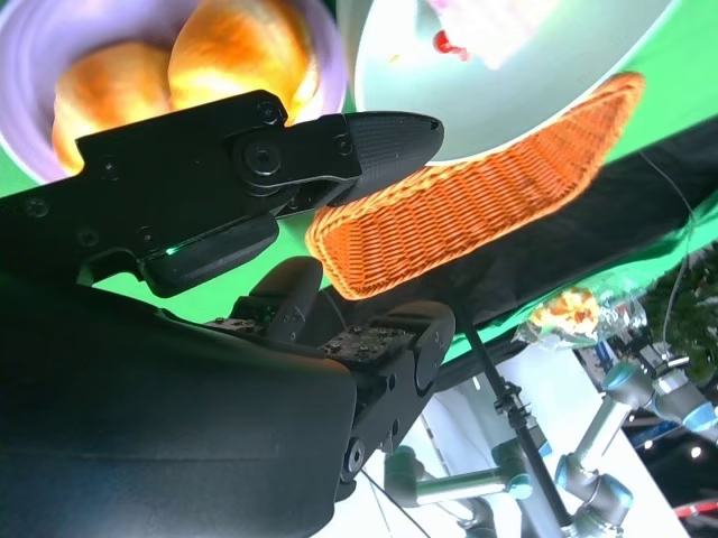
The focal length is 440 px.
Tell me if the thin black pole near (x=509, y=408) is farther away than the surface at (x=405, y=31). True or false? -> True.
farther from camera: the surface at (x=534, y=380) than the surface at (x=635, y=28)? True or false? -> True.
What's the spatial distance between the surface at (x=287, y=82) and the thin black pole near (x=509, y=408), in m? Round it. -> It's about 0.75 m.
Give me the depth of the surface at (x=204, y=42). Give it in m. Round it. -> 0.20 m.
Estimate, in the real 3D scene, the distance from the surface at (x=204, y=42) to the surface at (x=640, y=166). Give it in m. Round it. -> It's about 1.04 m.
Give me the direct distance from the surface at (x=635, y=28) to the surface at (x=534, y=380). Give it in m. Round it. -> I'd say 1.80 m.
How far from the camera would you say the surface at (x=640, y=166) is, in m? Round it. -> The depth is 0.97 m.
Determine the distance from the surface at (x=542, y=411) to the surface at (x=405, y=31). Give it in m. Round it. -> They're about 1.85 m apart.
